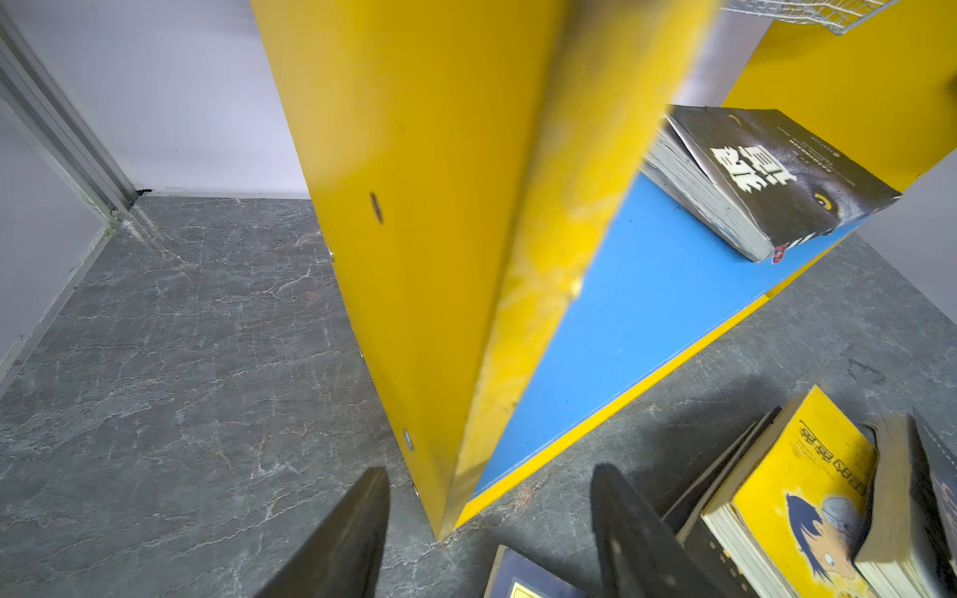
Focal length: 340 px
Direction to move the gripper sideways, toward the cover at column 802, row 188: right.
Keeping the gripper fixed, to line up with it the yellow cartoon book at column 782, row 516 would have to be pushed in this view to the left.
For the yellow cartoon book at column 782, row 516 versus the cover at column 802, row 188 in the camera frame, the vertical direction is down.
